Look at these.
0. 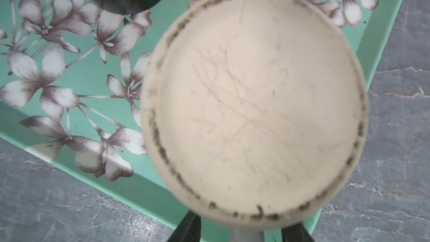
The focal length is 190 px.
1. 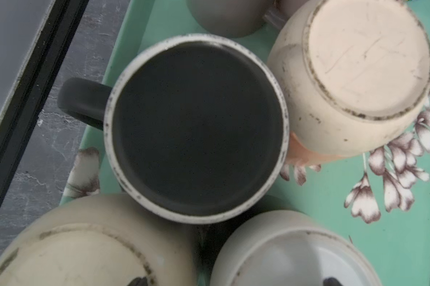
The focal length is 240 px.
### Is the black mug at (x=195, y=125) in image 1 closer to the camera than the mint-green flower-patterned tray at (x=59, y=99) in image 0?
Yes.

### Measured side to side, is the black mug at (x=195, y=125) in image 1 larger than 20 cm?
No.

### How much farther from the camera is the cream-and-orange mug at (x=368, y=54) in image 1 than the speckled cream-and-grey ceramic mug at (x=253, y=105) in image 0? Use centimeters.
6.1 cm.

